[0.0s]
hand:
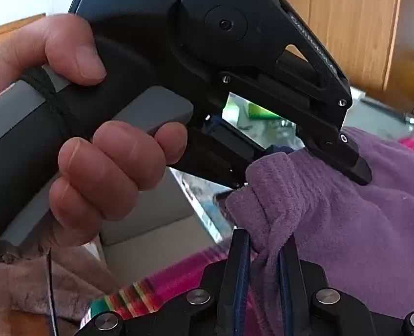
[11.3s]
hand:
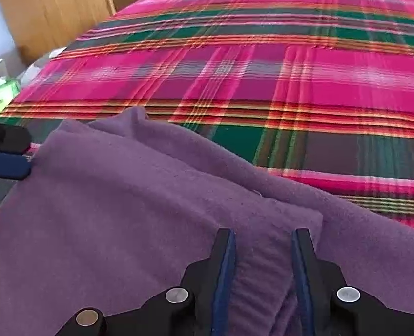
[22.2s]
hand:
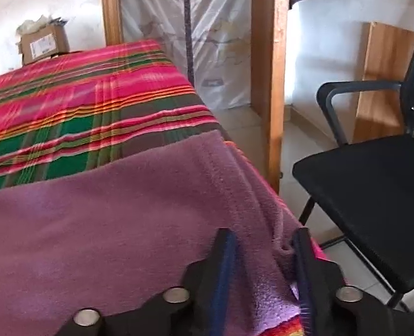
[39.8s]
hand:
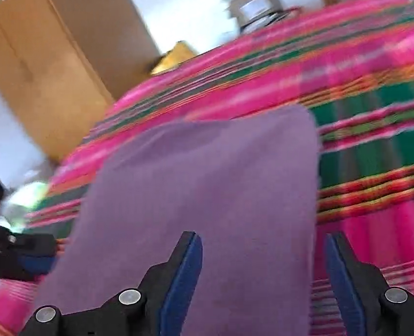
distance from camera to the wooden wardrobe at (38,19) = 1110 millimeters
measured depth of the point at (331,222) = 169 millimeters
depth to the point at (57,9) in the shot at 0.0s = 1029 millimeters
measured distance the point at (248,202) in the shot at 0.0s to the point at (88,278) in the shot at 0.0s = 555 millimeters
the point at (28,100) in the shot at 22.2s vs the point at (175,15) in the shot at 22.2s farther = the point at (175,15) in the shot at 22.2s
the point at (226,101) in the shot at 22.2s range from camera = 1958 millimeters
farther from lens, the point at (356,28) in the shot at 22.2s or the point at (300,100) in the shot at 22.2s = the point at (300,100) in the shot at 22.2s
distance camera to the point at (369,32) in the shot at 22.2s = 889 millimeters
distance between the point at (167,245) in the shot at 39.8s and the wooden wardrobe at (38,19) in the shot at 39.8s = 1395 millimeters
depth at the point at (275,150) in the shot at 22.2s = 1007 millimeters
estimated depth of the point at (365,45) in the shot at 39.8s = 324 millimeters
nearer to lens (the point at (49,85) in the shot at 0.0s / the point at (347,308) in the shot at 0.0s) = the point at (347,308) in the shot at 0.0s
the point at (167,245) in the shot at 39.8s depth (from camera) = 201 millimeters
